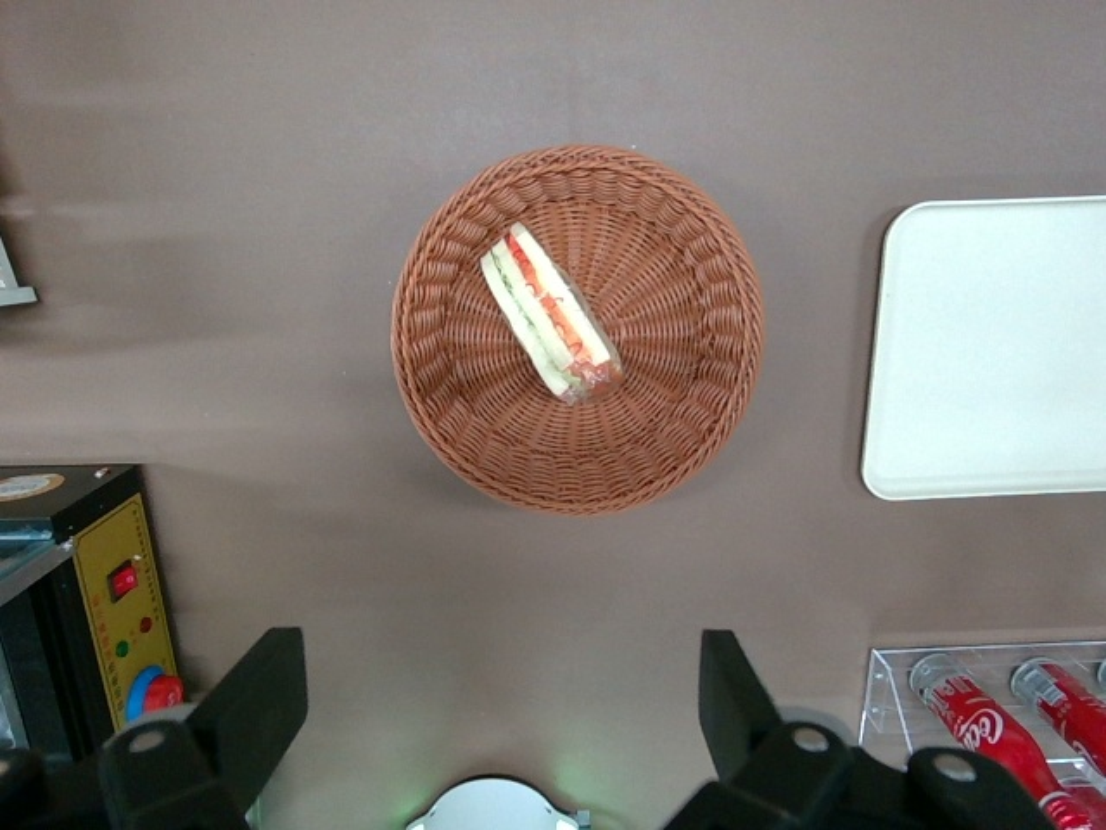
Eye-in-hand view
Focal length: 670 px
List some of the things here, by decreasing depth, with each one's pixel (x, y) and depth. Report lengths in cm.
1. clear plastic bin: [896, 723]; 70.0 cm
2. red cola bottle: [1046, 687]; 65.2 cm
3. white tray: [989, 365]; 59.5 cm
4. brown wicker basket: [664, 270]; 55.3 cm
5. white plastic part: [11, 293]; 53.5 cm
6. black and yellow machine: [87, 638]; 52.9 cm
7. wrapped sandwich: [545, 310]; 48.0 cm

